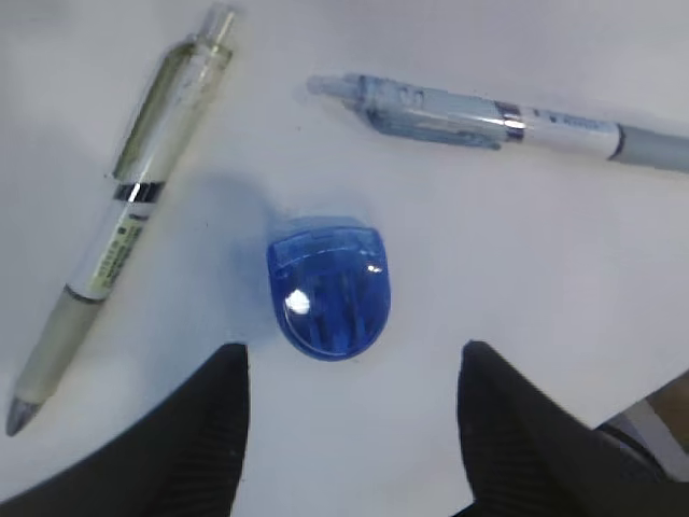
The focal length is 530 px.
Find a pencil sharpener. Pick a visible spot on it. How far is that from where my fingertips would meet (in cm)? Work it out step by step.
Where the fingertips would meet: pixel (355, 380), depth ≈ 12.0 cm
Pencil sharpener: pixel (328, 285), depth ≈ 16.0 cm
Ahead = object depth − fingertip depth = 16.0 − 12.0 = 4.0 cm
Right of the fingertips ≈ -0.7 cm
Down from the fingertips ≈ -1.8 cm
Straight-line distance = √(ahead² + right² + down²) = √(4.0² + (-0.7)² + (-1.8)²) = 4.4 cm
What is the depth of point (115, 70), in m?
0.15
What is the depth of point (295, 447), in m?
0.19
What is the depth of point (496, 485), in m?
0.10
